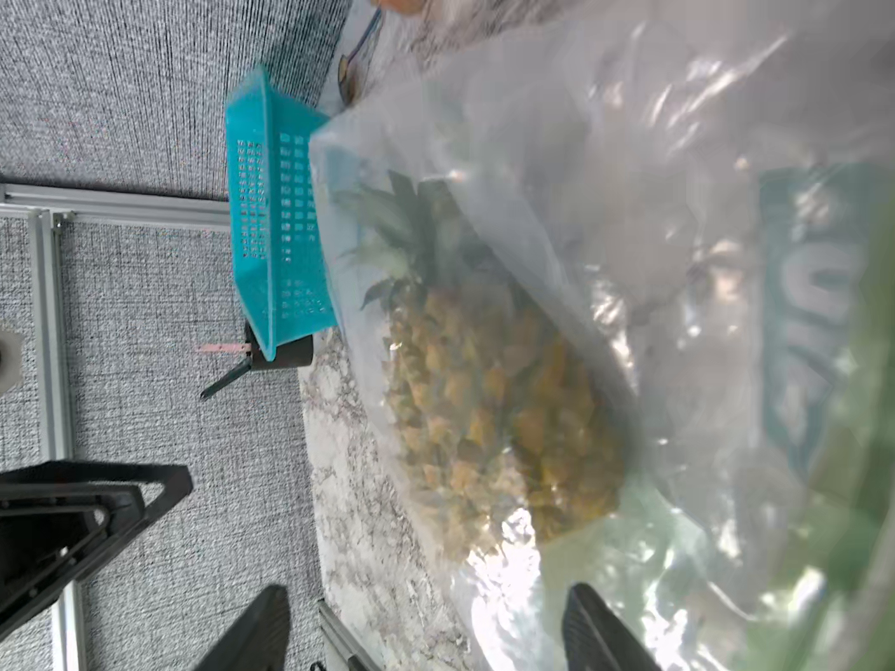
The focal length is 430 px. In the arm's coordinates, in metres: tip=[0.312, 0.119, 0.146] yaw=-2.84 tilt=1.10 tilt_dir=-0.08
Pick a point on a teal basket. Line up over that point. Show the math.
Teal basket: pixel (270, 122)
Going straight down, the gripper lands at: (747, 494)
Offset right in the picture ≈ -0.347 m
Offset up in the picture ≈ 0.221 m
Picture right, in the arm's axes = (cos(yaw), sin(yaw)) = (cos(-2.84), sin(-2.84)) = (-0.955, -0.297)
Picture up, in the arm's axes = (-sin(yaw), cos(yaw)) = (0.297, -0.955)
Move = offset right × picture right + offset up × picture up = -0.347 × (-0.955, -0.297) + 0.221 × (0.297, -0.955) = (0.397, -0.108) m
Goal = tip + move = (0.312, 0.119) + (0.397, -0.108) = (0.709, 0.011) m
Distance to move = √(0.397² + (-0.108)²) = 0.411 m
Lined up before moving (within 0.02 m)? 0.411 ≥ 0.02, so no
